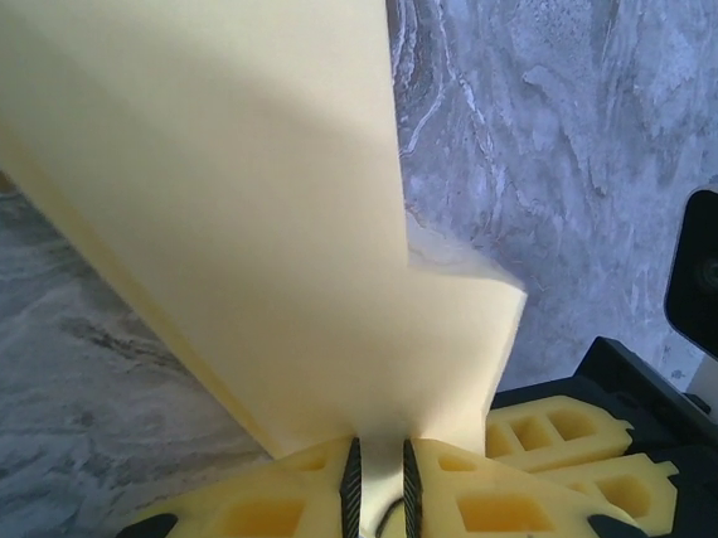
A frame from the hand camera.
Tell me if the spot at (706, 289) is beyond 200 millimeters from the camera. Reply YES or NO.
NO

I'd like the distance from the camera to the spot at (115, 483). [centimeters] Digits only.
7.1

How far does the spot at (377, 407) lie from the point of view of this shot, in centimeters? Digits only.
9.7

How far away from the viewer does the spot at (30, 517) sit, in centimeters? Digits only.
6.3

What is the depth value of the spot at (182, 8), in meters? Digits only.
0.064

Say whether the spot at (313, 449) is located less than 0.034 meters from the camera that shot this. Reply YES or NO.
NO

